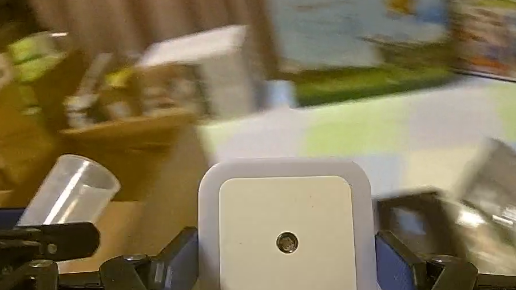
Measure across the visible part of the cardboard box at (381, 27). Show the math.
Actual span ≈ 27.9 cm
Edges: (275, 44), (447, 18)
Span in pixels = √((447 - 275)² + (44 - 18)²) = 174 px
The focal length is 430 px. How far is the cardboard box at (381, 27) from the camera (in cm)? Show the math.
Depth = focal length × actual span / span in pixels = 430 × 27.9 / 174 = 68.9 cm
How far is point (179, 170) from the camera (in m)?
0.436
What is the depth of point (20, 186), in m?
0.446
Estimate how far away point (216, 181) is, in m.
0.124
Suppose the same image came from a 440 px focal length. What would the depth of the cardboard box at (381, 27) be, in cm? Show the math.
Depth = focal length × actual span / span in pixels = 440 × 27.9 / 174 = 70.6 cm
